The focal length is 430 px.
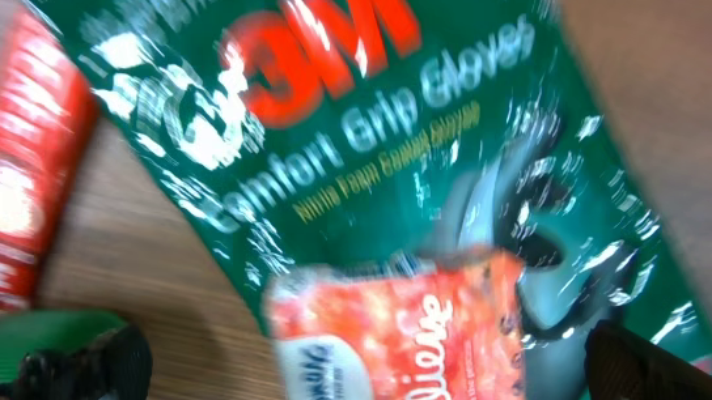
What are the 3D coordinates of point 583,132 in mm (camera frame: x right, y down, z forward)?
(74, -22, 136)

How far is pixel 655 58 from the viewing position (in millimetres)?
143

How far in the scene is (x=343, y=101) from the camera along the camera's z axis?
0.426 ft

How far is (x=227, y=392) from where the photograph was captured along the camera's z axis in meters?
0.161

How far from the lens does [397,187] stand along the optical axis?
0.438 feet

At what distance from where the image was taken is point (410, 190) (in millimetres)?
134

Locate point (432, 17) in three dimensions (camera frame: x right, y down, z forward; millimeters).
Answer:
(23, -55, 127)

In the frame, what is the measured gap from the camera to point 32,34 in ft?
0.434

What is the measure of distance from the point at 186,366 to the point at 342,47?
127 millimetres

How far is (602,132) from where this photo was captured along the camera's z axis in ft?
0.441

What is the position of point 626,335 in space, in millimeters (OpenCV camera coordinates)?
(53, 27, 82)

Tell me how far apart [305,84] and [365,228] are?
48 millimetres

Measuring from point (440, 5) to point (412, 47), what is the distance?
1.5 centimetres

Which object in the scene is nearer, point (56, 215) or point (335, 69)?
point (335, 69)

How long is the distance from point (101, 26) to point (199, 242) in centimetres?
7.4

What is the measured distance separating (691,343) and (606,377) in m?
0.096

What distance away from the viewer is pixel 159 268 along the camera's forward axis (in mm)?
155

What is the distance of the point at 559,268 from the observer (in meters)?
0.138

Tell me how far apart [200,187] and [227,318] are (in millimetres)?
53
